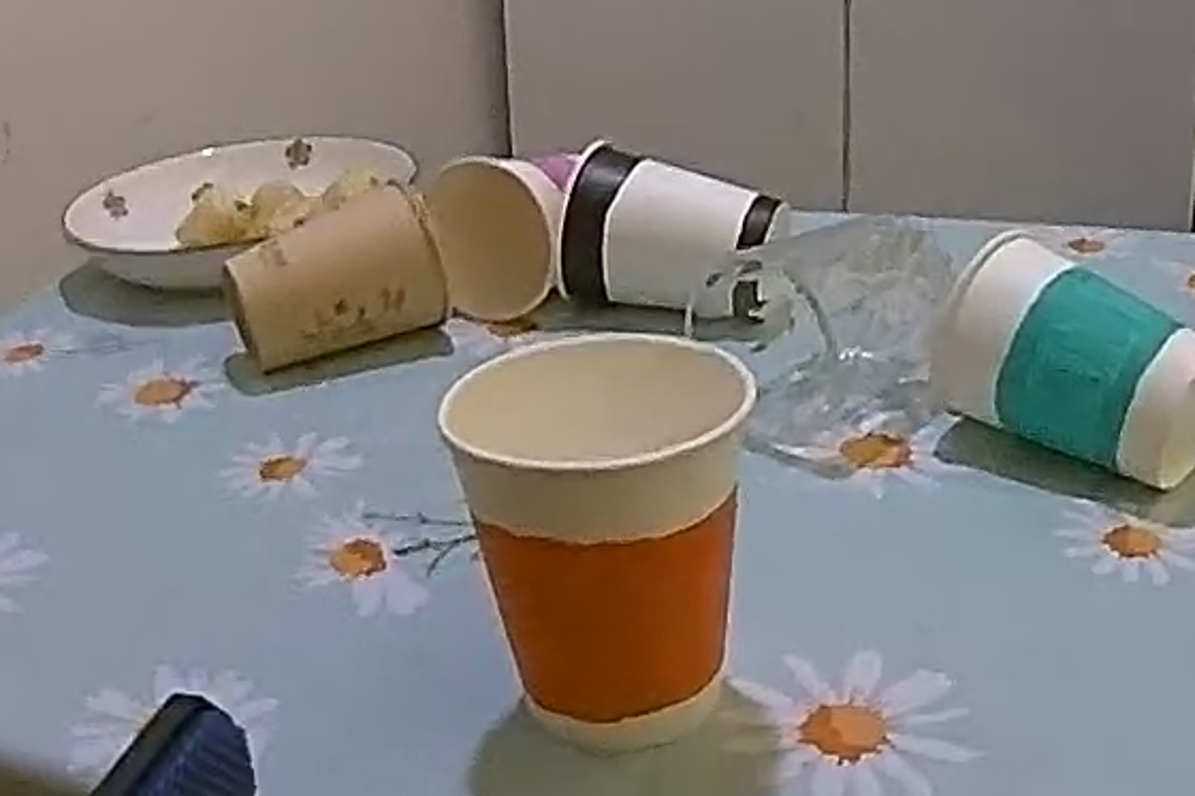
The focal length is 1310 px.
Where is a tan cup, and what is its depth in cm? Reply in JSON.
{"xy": [342, 274], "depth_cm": 53.3}
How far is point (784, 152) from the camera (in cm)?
187.8
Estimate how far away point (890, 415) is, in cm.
50.1
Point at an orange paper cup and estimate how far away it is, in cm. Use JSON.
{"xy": [611, 549], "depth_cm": 29.5}
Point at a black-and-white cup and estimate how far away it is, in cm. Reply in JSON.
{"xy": [675, 227], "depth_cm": 56.9}
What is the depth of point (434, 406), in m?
0.512
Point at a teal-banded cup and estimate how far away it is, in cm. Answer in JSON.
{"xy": [1080, 357], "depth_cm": 43.5}
